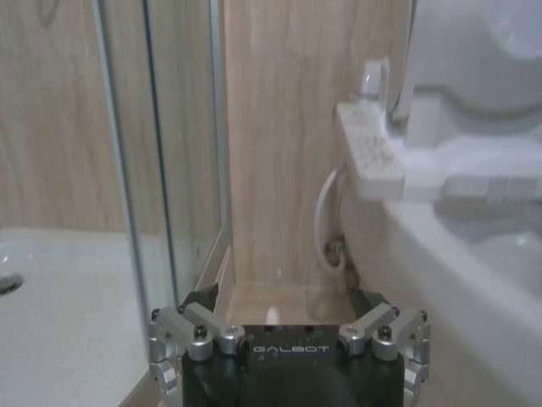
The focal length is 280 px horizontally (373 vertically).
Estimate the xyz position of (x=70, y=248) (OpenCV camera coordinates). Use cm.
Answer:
(-69.5, 11.0, 94.2)

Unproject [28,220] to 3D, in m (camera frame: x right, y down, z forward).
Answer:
(-0.898, 0.040, 1.007)

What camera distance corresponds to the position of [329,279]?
0.95 m

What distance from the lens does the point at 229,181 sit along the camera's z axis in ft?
2.89

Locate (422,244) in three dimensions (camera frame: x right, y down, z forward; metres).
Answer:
(0.215, 0.042, 0.387)

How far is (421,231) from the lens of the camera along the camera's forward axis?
0.40 meters

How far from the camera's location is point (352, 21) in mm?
773

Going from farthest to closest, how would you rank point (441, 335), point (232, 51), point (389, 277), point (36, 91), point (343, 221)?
1. point (36, 91)
2. point (232, 51)
3. point (343, 221)
4. point (389, 277)
5. point (441, 335)

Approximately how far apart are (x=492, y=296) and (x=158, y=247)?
1.843 feet

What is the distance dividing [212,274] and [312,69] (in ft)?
1.81

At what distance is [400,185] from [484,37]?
26.2 cm

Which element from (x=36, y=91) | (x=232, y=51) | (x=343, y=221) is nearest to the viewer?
(x=343, y=221)

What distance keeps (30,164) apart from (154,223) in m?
0.75

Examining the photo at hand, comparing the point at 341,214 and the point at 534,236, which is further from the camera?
the point at 341,214

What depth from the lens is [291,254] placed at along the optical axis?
0.94 metres

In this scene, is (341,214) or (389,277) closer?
(389,277)

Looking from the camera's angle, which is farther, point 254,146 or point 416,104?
point 254,146

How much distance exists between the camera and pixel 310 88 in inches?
31.94

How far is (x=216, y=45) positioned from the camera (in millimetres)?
778

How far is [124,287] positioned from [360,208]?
67.4 cm

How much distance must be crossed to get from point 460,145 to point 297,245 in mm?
533

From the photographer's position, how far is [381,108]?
1.881 ft

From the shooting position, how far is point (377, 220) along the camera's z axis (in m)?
0.50
